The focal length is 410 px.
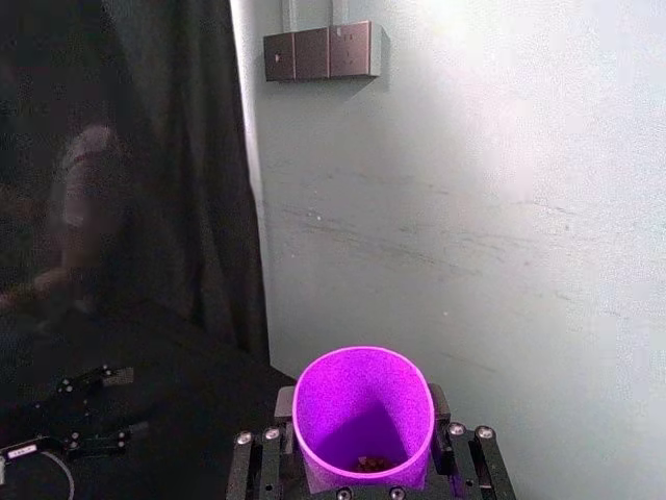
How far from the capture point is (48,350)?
0.750 metres

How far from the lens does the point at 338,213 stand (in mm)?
892

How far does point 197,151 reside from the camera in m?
0.920

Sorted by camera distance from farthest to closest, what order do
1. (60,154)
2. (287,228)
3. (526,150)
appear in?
(287,228) > (60,154) > (526,150)

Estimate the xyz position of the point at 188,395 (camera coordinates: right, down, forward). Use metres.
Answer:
(-0.223, 0.225, 0.633)

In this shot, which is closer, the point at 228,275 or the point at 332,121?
the point at 332,121

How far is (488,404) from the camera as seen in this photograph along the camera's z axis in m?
0.792

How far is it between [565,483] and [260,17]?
1.111m

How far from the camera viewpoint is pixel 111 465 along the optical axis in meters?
0.516

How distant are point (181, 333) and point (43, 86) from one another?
51.2 cm

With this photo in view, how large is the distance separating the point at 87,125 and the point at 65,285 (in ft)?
1.047

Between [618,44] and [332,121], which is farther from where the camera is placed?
[332,121]

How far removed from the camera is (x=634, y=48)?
0.516m

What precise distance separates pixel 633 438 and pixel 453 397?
300 millimetres

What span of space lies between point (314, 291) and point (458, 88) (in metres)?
0.557

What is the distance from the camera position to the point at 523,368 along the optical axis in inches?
28.60

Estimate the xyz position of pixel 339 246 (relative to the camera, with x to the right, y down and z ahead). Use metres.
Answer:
(0.017, -0.009, 0.914)

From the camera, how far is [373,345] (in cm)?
93.7

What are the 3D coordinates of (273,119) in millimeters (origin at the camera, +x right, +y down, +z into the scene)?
(-136, -302, 942)

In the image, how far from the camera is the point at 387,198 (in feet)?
2.643

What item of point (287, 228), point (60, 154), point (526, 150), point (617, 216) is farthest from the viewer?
point (287, 228)

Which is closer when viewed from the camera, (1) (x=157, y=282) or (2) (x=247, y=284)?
(1) (x=157, y=282)

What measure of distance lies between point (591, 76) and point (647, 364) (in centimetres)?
42.6
